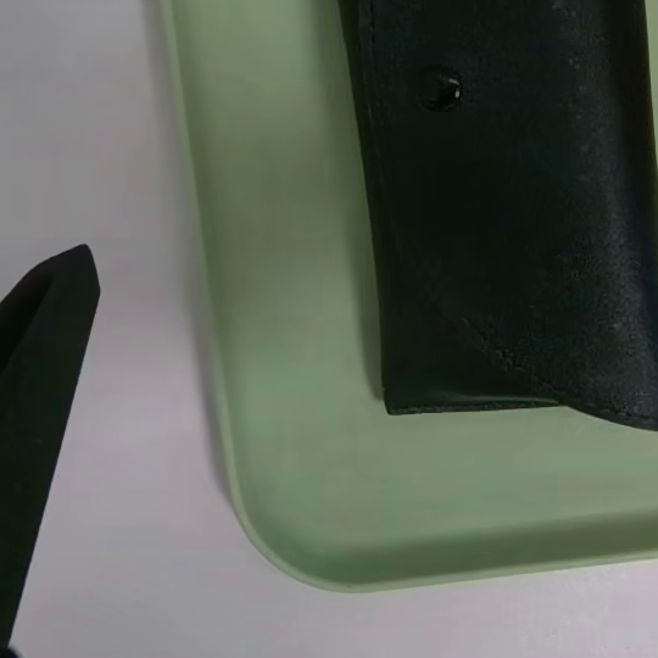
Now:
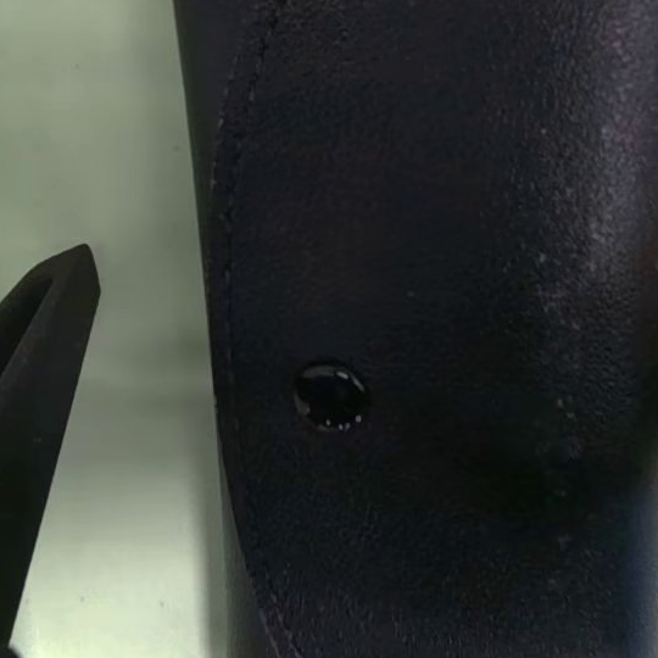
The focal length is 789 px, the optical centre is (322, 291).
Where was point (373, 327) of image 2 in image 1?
[458, 40]
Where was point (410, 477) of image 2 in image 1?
[489, 130]
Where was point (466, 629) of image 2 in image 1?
[536, 228]
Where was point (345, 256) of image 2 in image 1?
[437, 1]
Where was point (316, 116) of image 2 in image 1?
out of view
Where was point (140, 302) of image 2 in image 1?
[302, 96]
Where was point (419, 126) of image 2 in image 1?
out of view
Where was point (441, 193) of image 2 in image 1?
out of view
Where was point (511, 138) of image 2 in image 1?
out of view
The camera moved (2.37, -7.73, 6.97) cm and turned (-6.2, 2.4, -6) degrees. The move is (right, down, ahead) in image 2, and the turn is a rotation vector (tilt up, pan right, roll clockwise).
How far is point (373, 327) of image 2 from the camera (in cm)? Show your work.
Match in image 1: (458, 40)
Lens distortion: small
Corrected for the turn = (458, 40) rotated by (6.2, -2.4, 6) degrees = (460, -41)
Disparity in y = -41 - 327 = -368 px
Pixels from centre = -41 - 291 = -332 px
Depth = (focal length * move down - pixels from centre * move ahead) / disparity = (789 * (-7.73) - (-332) * 6.97) / (-368) = (-6098.97 - (-2314.04)) / (-368) = -3784.93 / (-368) = 10.3 cm
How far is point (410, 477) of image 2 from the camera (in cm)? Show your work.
Match in image 1: (489, 130)
Lens distortion: small
Corrected for the turn = (489, 130) rotated by (6.2, -2.4, 6) degrees = (480, 58)
Disparity in y = 58 - 477 = -419 px
Pixels from centre = 58 - 291 = -233 px
Depth = (focal length * move down - pixels from centre * move ahead) / disparity = (789 * (-7.73) - (-233) * 6.97) / (-419) = (-6098.97 - (-1624.01)) / (-419) = -4474.96 / (-419) = 10.7 cm
